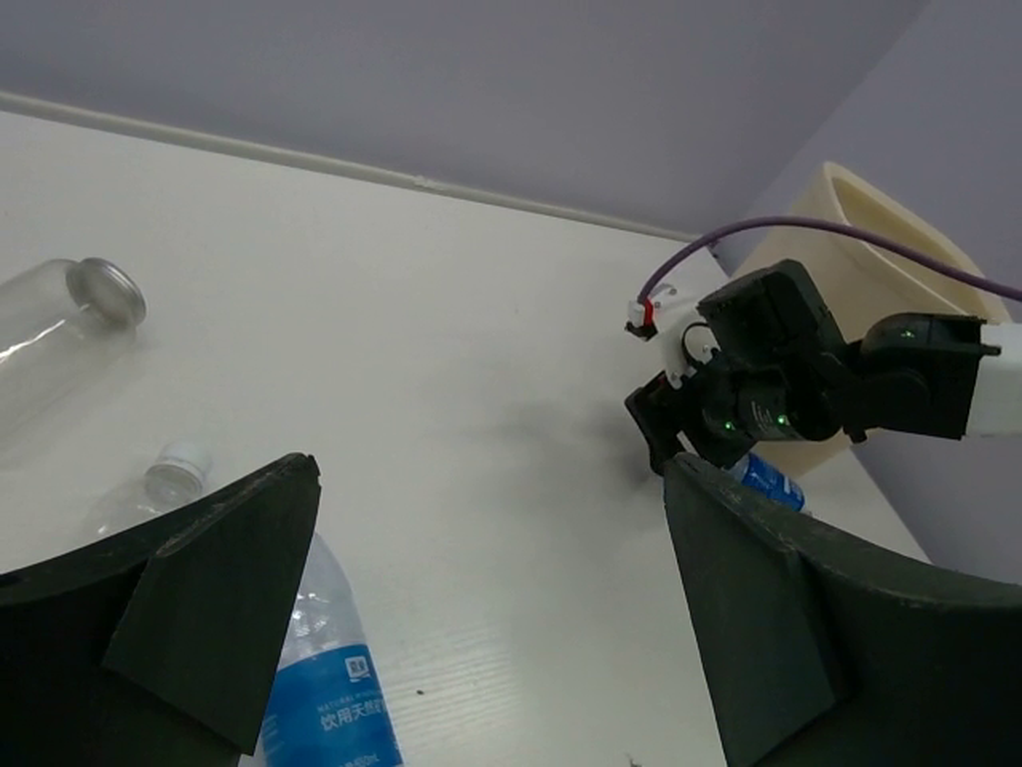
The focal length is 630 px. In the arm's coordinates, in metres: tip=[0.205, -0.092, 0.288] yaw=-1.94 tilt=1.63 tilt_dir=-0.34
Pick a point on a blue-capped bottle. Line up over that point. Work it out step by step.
Blue-capped bottle: at (328, 718)
Spot straight below the gripper: (298, 720)
Offset right in the image ≈ 0.012 m
Offset up in the image ≈ 0.002 m
Image right, in the arm's axes = (cos(yaw), sin(yaw)) = (cos(-1.94), sin(-1.94)) = (-0.361, -0.933)
Image up, in the arm's axes = (-sin(yaw), cos(yaw)) = (0.933, -0.361)
Move = offset right × image right + offset up × image up = 0.012 × (-0.361, -0.933) + 0.002 × (0.933, -0.361) = (-0.002, -0.012) m
New position = tip + move = (0.205, -0.092) + (-0.002, -0.012) = (0.203, -0.104) m
Distance to move = √((-0.002)² + (-0.012)²) = 0.012 m
Already lined up (within 0.02 m)? 0.012 < 0.02, so yes
